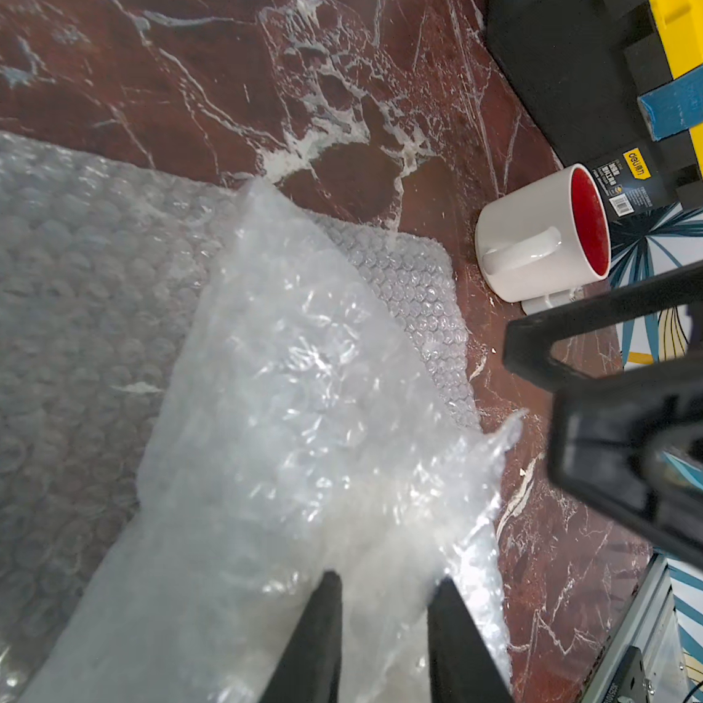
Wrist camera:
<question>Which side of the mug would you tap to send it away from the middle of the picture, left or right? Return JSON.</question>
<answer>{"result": "left"}</answer>
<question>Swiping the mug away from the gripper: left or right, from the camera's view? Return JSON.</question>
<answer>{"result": "right"}</answer>
